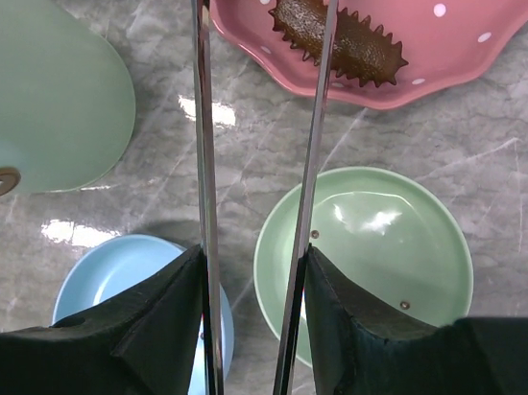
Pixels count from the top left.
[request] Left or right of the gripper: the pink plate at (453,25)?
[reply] right
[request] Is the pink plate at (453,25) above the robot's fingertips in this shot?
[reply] yes
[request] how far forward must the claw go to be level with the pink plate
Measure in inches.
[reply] 5.2
